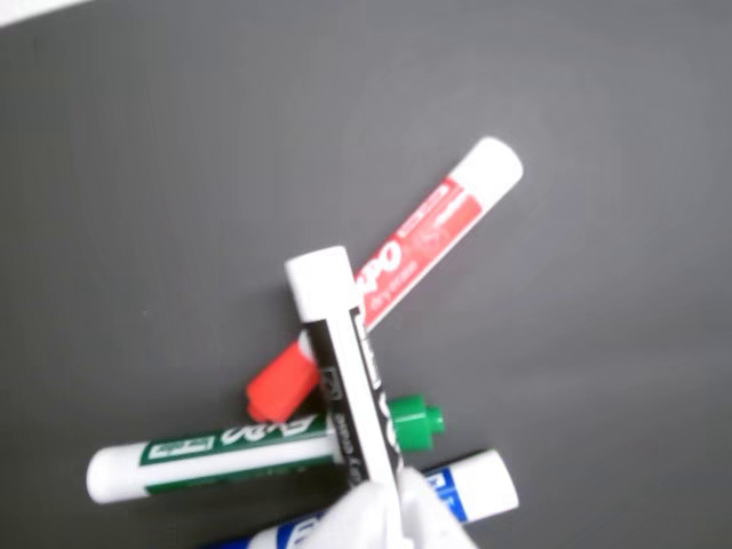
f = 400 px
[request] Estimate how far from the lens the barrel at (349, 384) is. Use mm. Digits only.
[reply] 107
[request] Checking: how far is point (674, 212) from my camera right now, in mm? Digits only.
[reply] 153
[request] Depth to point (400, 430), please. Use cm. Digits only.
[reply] 13.9
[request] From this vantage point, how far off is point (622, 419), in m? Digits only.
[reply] 0.157
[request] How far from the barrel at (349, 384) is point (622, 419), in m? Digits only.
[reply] 0.120
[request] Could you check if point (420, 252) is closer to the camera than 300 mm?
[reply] Yes
